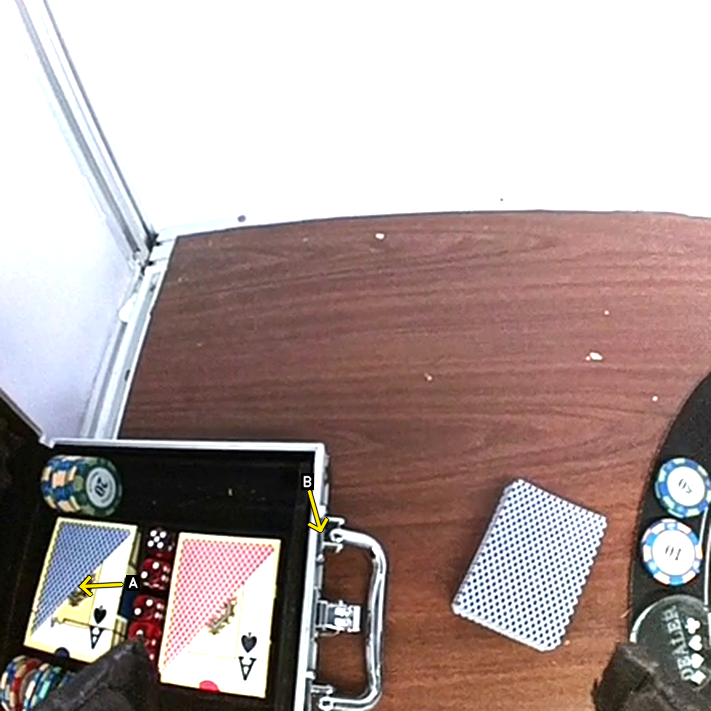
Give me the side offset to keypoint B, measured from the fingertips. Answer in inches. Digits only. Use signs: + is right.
-1.2
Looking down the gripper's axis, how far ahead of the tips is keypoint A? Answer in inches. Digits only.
5.9
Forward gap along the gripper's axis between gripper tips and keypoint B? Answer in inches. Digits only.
6.9
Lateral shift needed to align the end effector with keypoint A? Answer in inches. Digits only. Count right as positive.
-7.1
